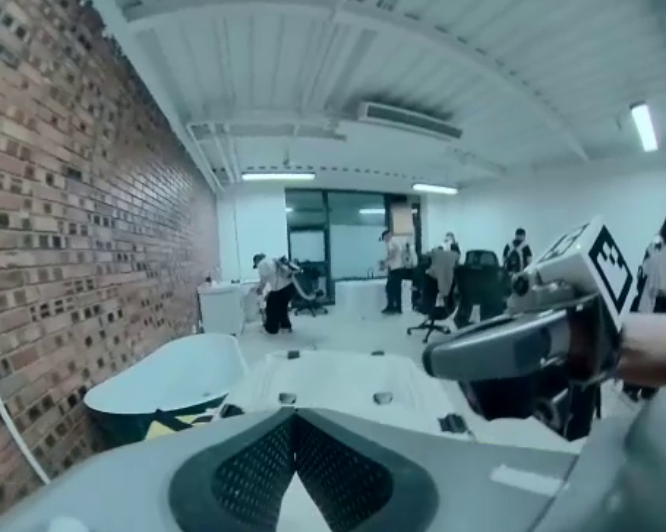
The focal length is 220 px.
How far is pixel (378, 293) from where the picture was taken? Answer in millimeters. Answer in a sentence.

From the lens, pixel (378, 293) is about 3822 mm away.

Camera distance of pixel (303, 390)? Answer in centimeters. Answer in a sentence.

Seen from the camera, pixel (303, 390) lies at a depth of 32.6 cm.

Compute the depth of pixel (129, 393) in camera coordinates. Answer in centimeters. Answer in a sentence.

In camera coordinates, pixel (129, 393) has a depth of 62.7 cm.

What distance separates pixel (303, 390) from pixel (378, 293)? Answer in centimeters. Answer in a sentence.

The estimated distance from pixel (378, 293) to pixel (303, 390) is 360.1 cm.

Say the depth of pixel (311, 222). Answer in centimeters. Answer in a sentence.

The z-distance from the camera to pixel (311, 222) is 441.9 cm.

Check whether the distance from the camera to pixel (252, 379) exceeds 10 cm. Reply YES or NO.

YES

